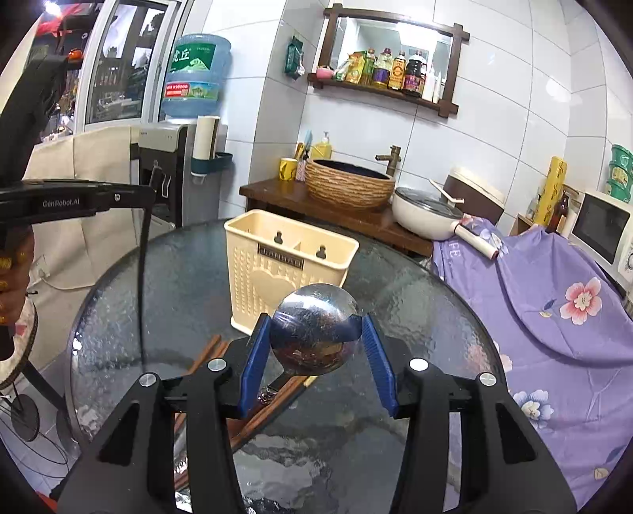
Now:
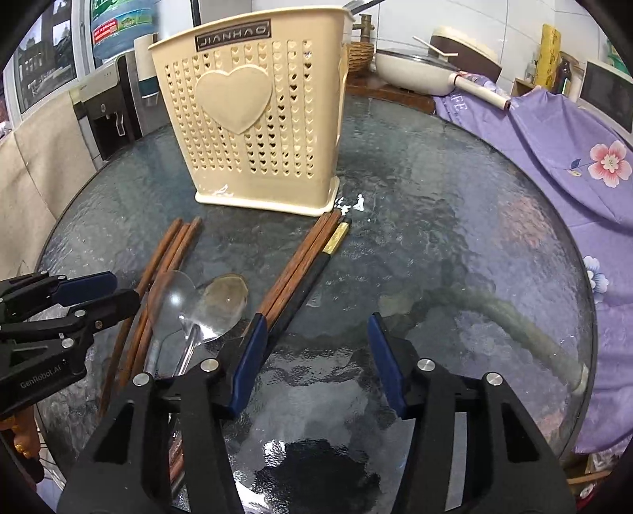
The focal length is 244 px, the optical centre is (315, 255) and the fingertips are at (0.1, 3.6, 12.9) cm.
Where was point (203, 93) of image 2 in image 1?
[256, 278]
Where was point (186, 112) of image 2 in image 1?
[241, 280]
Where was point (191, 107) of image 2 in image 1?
[245, 278]
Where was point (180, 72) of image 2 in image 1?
[244, 257]
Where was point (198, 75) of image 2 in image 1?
[255, 266]
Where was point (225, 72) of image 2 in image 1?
[271, 275]
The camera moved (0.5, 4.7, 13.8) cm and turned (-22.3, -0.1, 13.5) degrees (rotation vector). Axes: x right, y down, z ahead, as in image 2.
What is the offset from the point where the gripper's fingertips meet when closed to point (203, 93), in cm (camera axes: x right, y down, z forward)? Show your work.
In image 1: (256, 278)
Lens distortion: too large to triangulate
Depth by eye ≈ 12.6 cm
Right of the camera ≈ -7.7 cm
Down from the camera ≈ -11.0 cm
Offset = (right, down, depth) − fingertips = (-7.7, -11.0, 12.6) − (0.1, 3.6, 12.9) = (-7.8, -14.6, -0.3) cm
Between the fingers? no
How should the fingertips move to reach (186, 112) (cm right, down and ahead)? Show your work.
In image 1: (241, 280)
Lens distortion: too large to triangulate
Depth by eye ≈ 14.0 cm
Right of the camera ≈ -9.7 cm
Down from the camera ≈ -10.6 cm
Offset = (right, down, depth) − fingertips = (-9.7, -10.6, 14.0) − (0.1, 3.6, 12.9) = (-9.8, -14.2, 1.1) cm
Between the fingers? no
